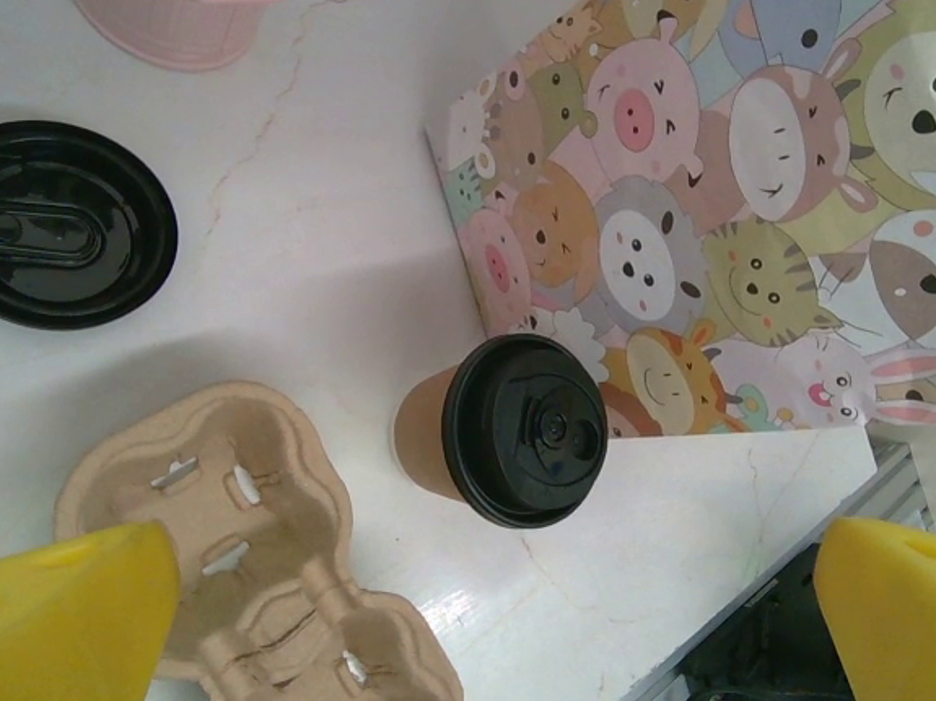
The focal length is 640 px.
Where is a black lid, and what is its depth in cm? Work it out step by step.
Position in the image: (69, 220)
Edges: (69, 126), (69, 327)
Apparent span = 327 - 126 = 201 px
Actual span ≈ 8.8 cm
Distance = focal length × actual span / apparent span = 640 × 8.8 / 201 = 28.0 cm
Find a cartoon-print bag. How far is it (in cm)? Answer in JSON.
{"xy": [720, 186], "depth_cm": 25.3}
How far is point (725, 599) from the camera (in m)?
0.477
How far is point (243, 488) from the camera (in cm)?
30.2
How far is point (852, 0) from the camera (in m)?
0.200
